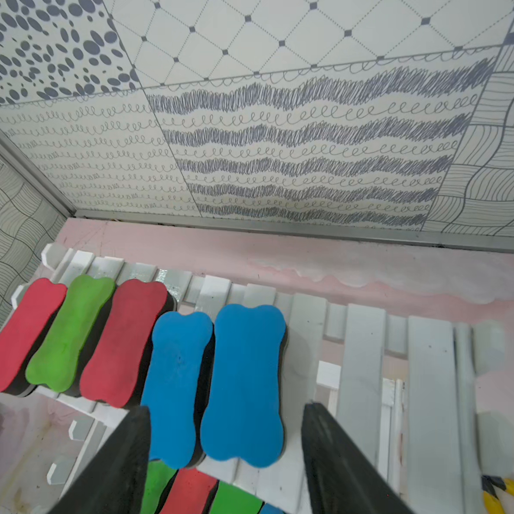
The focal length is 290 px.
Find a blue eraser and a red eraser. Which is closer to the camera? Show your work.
Blue eraser: at (242, 430), depth ≈ 13.5 cm
Red eraser: at (0, 365), depth ≈ 18.6 cm
Compare the depths: 13.5 < 18.6
Closer to the camera: blue eraser
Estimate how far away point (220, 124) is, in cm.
43.4
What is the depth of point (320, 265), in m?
0.49
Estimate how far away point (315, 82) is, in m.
0.35
